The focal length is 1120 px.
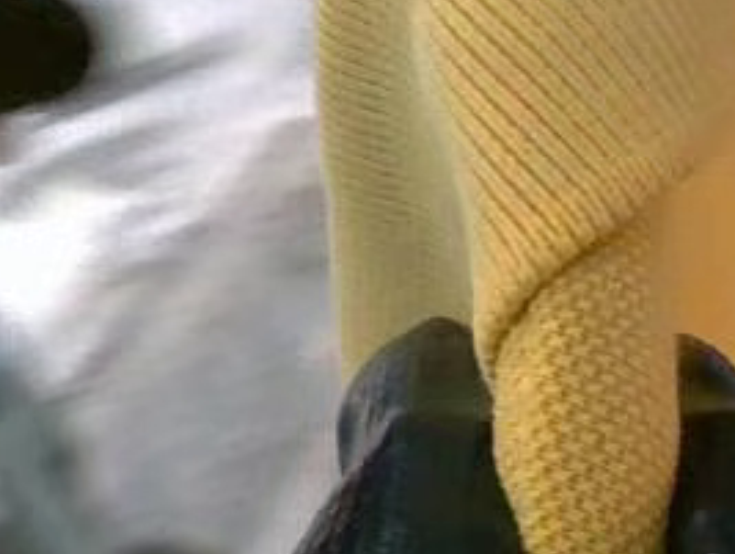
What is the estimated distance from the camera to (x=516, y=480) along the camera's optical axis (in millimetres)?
62

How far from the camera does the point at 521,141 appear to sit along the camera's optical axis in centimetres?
6.7

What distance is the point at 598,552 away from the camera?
0.060 m

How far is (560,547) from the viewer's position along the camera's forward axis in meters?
0.060

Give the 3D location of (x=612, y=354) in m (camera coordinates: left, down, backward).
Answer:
(-0.014, 0.004, -0.063)

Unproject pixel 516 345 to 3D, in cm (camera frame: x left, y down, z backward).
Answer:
(-0.9, 0.4, -6.5)

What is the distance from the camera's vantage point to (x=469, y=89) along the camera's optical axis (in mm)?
69

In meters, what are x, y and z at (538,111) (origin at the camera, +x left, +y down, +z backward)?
(-0.010, -0.010, -0.067)

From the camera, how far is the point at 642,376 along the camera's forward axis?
6.3 cm

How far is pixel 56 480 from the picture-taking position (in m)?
0.904

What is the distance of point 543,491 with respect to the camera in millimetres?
61

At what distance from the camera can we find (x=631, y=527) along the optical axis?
0.198 ft
